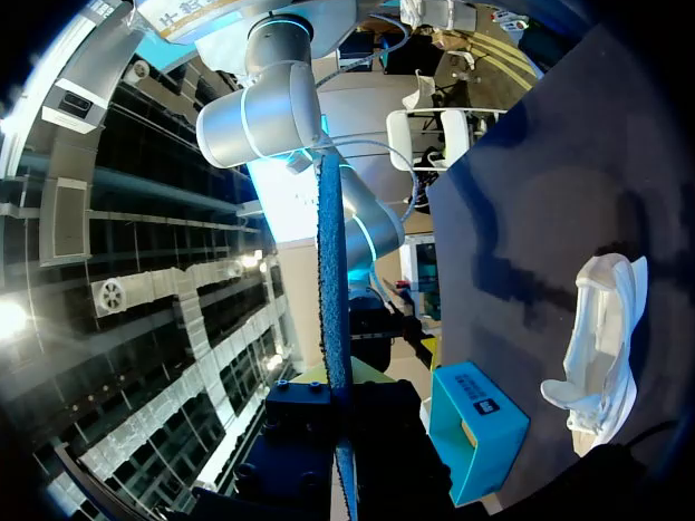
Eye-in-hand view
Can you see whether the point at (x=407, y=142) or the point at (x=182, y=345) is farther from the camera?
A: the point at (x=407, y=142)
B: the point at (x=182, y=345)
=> B
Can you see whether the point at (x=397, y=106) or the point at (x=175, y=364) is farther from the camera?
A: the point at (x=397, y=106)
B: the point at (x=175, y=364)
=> B
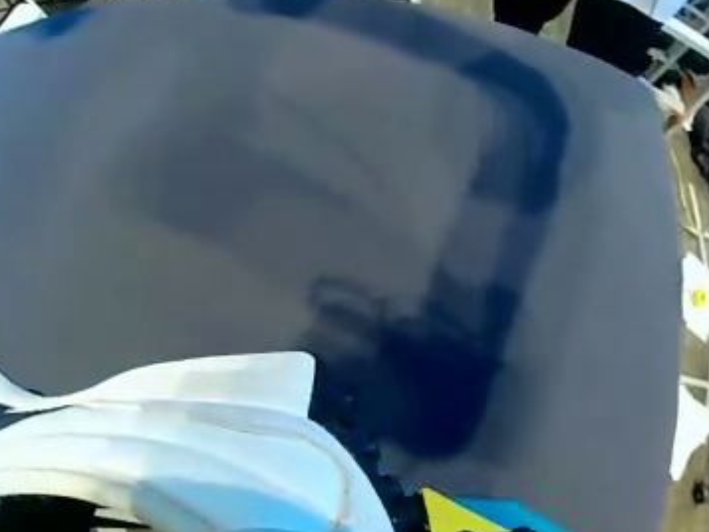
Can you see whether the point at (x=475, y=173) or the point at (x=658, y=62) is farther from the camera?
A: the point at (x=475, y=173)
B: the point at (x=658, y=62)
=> B
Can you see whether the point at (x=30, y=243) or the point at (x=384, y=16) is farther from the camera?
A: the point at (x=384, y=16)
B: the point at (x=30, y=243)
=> A
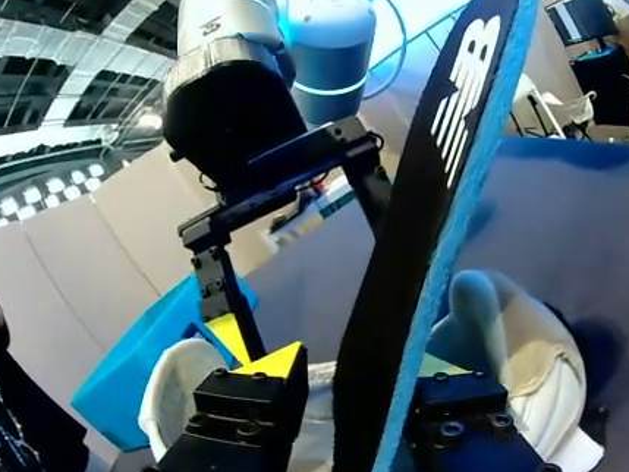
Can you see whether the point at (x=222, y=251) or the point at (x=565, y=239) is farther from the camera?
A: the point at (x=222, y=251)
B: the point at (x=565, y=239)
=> B
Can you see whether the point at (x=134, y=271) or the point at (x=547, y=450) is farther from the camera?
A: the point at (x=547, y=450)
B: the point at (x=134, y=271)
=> B
